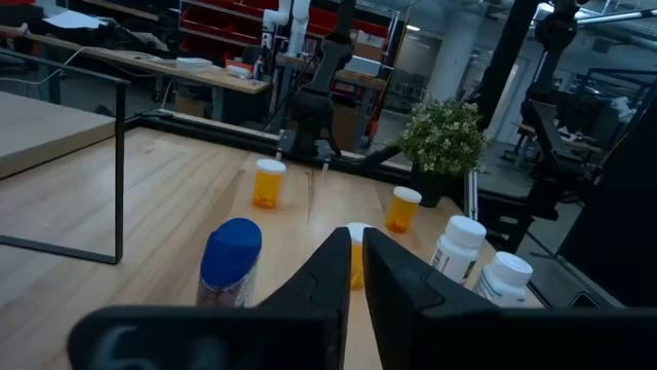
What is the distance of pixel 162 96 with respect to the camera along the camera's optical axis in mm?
3693

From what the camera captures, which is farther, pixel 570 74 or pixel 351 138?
pixel 570 74

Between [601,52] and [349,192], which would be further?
[601,52]

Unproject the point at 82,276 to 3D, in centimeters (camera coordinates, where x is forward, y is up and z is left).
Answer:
(30.5, -8.3, 23.0)

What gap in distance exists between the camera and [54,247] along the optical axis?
0.33 metres

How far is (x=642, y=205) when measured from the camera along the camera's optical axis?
8.202 feet

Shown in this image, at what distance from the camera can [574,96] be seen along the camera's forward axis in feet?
14.21

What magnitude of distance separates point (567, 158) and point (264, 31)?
100.21 inches

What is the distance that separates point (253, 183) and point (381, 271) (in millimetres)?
532

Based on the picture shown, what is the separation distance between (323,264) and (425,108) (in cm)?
62.1

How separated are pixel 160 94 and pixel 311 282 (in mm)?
4279

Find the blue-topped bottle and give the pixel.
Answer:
[228, 261]

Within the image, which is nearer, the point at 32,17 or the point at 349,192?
the point at 349,192

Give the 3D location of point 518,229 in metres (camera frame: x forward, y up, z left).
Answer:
(0.835, -0.106, -0.476)

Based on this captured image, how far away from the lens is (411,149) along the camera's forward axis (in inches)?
24.95

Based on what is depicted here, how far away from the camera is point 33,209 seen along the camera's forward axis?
374 millimetres

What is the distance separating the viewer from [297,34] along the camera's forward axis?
266.2 centimetres

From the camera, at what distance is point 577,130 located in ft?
14.16
